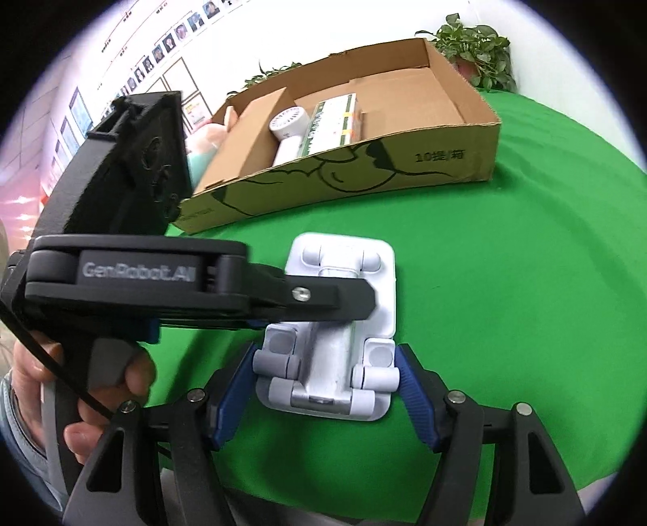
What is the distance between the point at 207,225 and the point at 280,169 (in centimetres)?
15.5

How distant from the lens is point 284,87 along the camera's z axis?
41.5cm

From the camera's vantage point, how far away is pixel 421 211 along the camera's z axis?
0.204m

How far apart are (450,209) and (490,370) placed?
0.471 ft

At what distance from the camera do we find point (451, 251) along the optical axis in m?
0.167

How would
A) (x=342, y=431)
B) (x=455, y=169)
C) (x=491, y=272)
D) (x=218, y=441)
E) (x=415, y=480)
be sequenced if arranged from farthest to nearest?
1. (x=455, y=169)
2. (x=491, y=272)
3. (x=342, y=431)
4. (x=415, y=480)
5. (x=218, y=441)

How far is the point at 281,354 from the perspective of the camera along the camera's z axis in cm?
11.8

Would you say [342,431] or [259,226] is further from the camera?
[259,226]

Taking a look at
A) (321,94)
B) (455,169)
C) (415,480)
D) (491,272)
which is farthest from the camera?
(321,94)

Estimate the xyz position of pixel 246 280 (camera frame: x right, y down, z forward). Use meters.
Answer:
(-0.022, 0.001, 0.068)

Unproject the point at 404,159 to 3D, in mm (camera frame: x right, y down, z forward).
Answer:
(71, -106, 198)

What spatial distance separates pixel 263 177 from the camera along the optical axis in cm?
24.1

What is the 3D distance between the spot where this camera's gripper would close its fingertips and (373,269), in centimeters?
5.0

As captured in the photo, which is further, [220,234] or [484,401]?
[220,234]

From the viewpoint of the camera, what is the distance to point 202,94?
1109 mm

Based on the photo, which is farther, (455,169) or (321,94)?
(321,94)

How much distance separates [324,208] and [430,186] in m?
0.114

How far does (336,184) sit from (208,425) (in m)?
0.230

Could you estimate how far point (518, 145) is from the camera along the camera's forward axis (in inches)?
8.94

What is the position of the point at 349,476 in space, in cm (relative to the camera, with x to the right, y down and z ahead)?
(1.2, 10.1, 9.6)

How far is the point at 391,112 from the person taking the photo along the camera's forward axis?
0.292 m

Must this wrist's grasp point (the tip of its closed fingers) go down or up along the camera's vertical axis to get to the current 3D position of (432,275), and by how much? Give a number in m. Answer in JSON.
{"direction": "up", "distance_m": 0.038}

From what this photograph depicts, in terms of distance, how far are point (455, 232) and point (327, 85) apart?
17.38 inches

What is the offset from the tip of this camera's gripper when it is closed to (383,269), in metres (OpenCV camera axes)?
(0.033, -0.041, 0.011)

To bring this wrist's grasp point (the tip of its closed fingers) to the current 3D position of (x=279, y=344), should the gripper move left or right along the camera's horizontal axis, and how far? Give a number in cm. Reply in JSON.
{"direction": "left", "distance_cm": 2.5}

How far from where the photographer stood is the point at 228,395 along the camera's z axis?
7.9 cm

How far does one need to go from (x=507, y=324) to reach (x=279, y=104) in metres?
0.434
